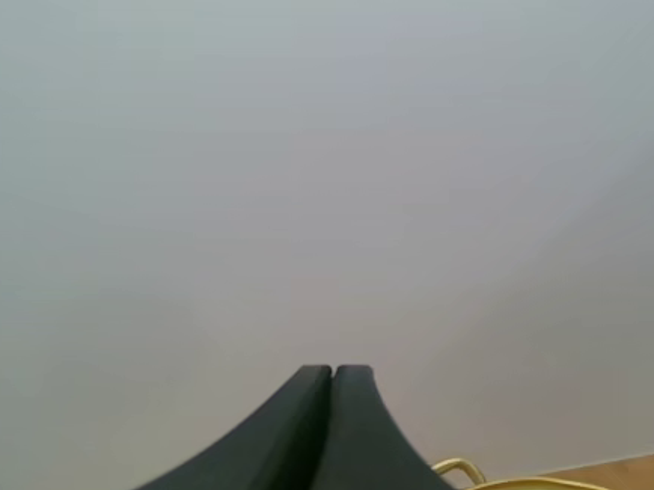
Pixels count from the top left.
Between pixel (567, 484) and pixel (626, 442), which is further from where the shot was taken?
pixel (626, 442)
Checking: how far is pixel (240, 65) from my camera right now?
around 453 millimetres
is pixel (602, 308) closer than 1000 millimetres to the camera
yes
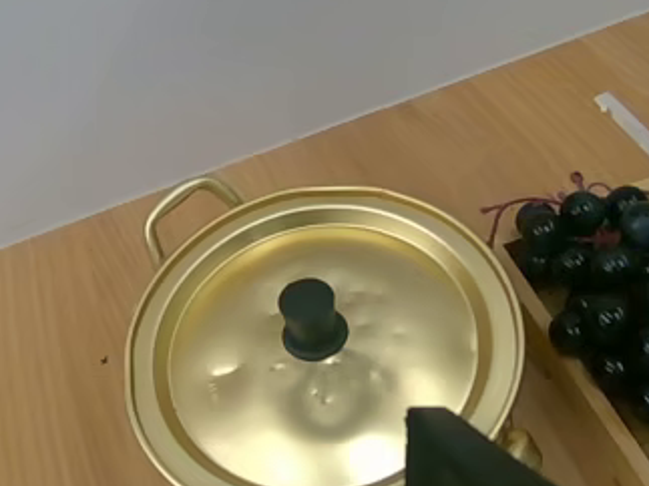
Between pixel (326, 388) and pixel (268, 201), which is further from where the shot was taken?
pixel (268, 201)
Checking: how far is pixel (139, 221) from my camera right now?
around 494 millimetres
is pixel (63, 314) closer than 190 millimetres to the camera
no
